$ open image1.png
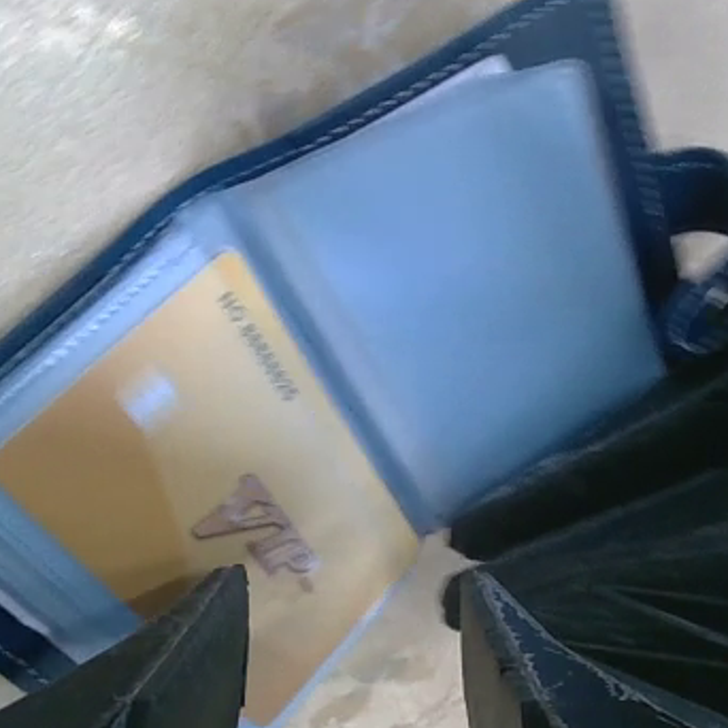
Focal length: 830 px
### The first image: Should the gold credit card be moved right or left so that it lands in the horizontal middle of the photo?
Right.

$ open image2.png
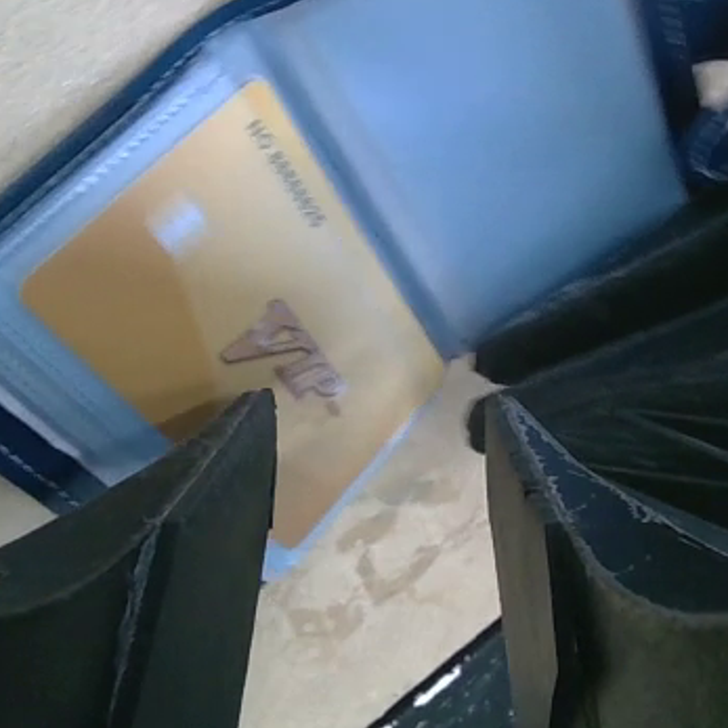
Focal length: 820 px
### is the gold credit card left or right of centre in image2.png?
Left.

